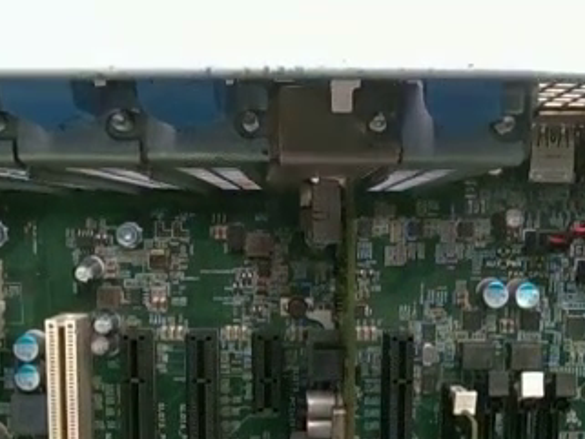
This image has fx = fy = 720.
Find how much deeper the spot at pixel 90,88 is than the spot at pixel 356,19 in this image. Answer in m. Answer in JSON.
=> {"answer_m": 0.035}
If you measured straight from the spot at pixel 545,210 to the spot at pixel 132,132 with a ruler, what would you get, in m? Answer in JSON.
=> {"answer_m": 0.150}
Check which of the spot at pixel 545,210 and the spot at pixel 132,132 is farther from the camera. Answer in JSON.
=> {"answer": "spot at pixel 545,210"}
